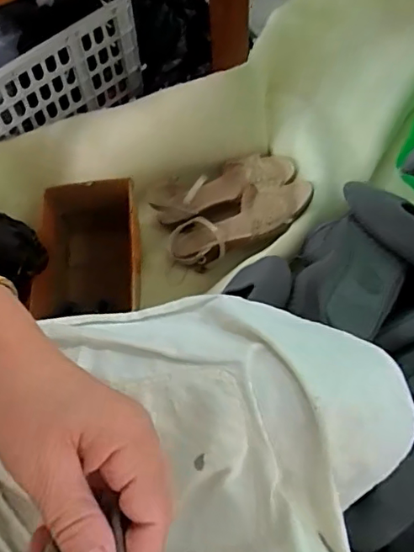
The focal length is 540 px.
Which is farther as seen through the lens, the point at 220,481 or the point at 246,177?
the point at 246,177

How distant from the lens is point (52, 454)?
0.832ft

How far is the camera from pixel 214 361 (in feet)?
1.26

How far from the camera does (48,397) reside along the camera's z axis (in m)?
0.27

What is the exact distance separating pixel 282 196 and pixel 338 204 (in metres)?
0.09

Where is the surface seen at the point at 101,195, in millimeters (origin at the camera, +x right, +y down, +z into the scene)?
(-162, -125, 813)

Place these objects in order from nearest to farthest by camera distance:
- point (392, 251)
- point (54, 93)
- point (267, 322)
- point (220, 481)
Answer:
point (220, 481), point (267, 322), point (392, 251), point (54, 93)

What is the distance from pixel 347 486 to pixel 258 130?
0.62 meters

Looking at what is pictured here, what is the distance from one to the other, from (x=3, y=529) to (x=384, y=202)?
56.7 centimetres

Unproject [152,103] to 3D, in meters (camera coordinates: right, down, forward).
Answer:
(-0.088, -0.279, 0.847)

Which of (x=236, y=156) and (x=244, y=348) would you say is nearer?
(x=244, y=348)

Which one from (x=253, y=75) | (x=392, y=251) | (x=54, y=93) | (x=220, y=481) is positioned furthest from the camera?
(x=54, y=93)

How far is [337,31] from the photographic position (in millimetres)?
1081

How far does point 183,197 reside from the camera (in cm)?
91.2

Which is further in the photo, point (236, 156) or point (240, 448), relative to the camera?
point (236, 156)

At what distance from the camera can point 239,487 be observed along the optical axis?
0.37 m

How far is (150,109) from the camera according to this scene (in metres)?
0.86

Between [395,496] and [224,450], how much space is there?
278 mm

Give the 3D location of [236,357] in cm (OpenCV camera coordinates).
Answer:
(2.0, 5.5, 38.4)

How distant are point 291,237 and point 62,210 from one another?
367 millimetres

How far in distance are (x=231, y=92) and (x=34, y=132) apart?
0.33 m

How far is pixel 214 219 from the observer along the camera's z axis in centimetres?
89.0

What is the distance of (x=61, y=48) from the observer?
0.83 m
